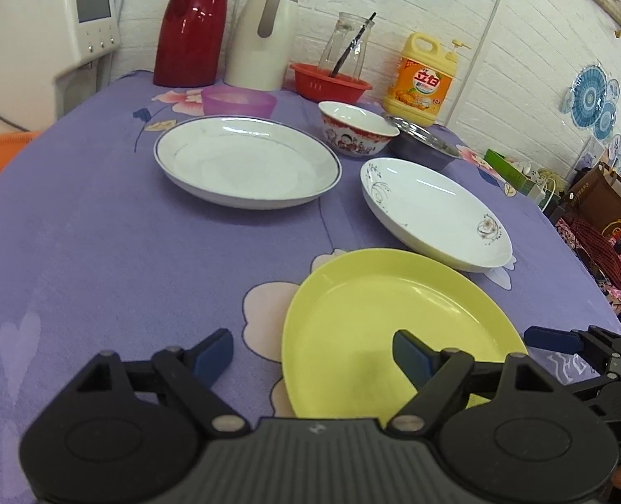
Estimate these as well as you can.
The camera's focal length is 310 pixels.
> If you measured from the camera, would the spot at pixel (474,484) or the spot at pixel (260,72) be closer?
Pretty sure it's the spot at pixel (474,484).
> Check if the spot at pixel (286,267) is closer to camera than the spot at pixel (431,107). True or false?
True
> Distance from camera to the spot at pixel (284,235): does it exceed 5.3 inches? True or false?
True
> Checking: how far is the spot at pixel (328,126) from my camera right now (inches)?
14.2 inches from the camera.
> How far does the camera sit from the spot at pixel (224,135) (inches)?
Roughly 12.5 inches.
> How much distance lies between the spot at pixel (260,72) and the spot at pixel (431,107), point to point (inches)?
Approximately 16.9 inches.
